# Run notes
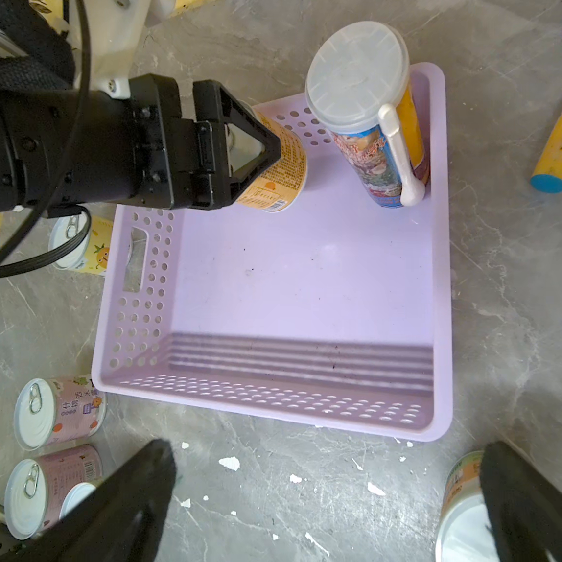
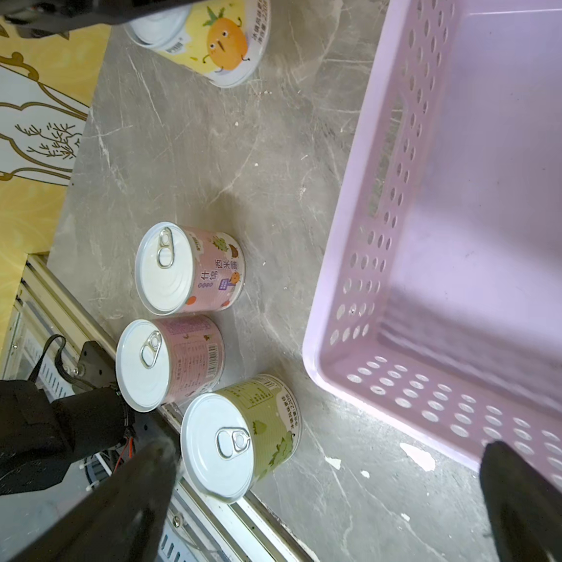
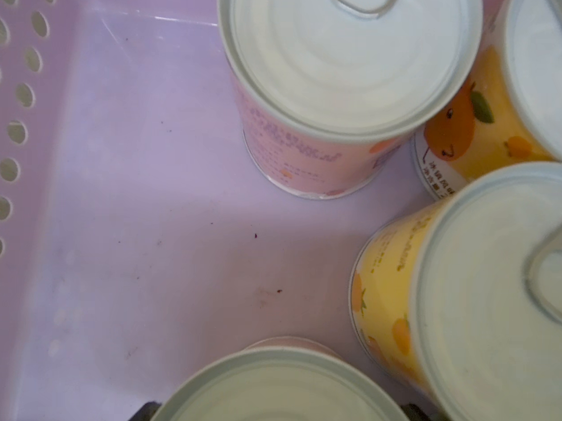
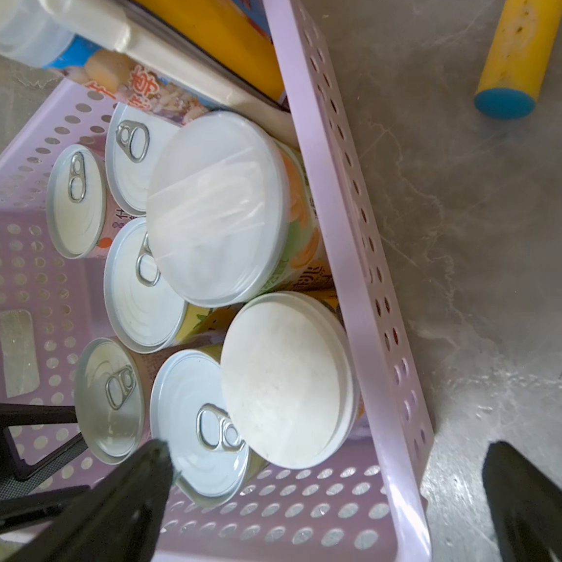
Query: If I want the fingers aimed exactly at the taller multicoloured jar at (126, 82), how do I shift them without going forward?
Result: left 7.2 cm, then up 9.1 cm
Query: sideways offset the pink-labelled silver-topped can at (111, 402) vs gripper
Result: left 14.2 cm
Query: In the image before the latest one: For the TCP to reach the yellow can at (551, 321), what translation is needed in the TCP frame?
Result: right 7.3 cm, then up 3.6 cm, then forward 0.1 cm
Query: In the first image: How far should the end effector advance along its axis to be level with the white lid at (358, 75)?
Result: 17.2 cm
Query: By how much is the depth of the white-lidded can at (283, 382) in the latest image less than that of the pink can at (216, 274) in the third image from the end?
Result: 15.2 cm
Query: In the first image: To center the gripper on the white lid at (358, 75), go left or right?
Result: right
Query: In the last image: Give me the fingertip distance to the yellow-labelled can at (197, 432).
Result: 11.0 cm
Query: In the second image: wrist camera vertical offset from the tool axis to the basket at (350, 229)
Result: up 2.4 cm
